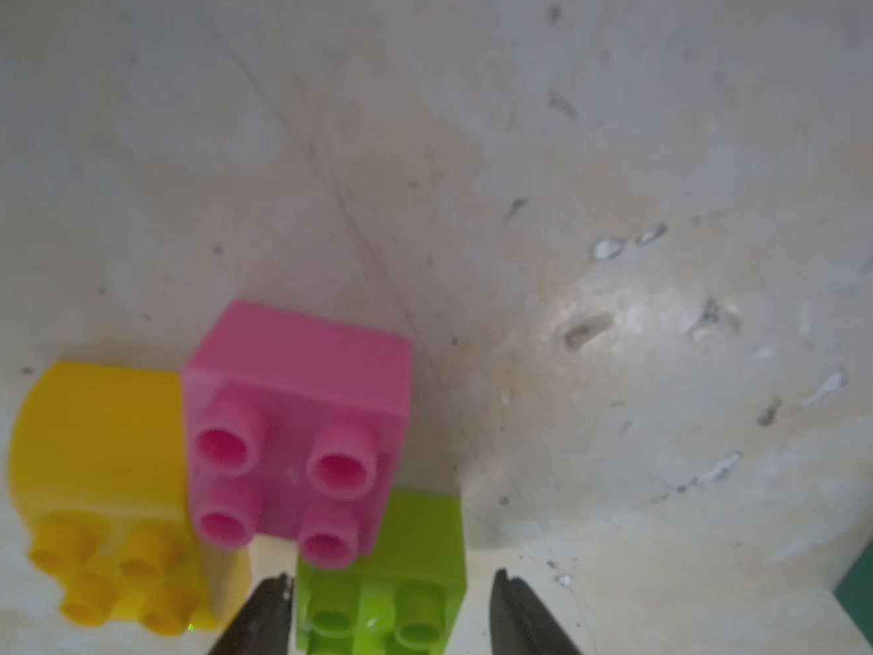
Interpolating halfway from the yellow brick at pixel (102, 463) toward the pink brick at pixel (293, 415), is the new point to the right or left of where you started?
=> right
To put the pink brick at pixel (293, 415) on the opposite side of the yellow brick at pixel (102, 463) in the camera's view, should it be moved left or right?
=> left
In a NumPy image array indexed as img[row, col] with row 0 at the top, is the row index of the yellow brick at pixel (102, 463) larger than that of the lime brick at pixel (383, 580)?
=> no
